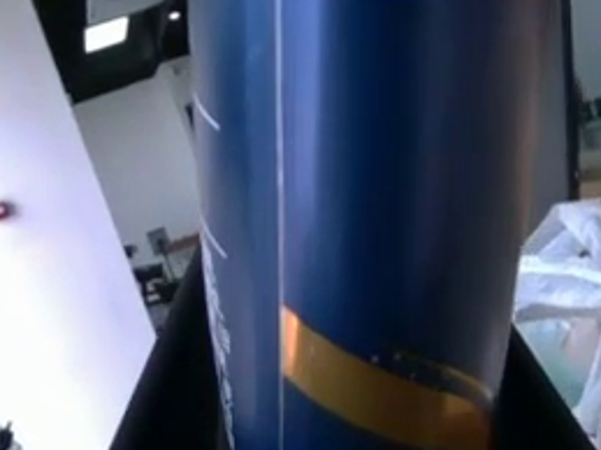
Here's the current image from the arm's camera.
front-most of the spot at [33, 226], the spot at [569, 323]: The spot at [569, 323]
depth at the spot at [5, 131]: 4.18 m
the spot at [1, 288] distance from lens: 4.11 m
the spot at [42, 191] camera depth: 4.22 m
viewer distance to the spot at [35, 144]: 4.22 m
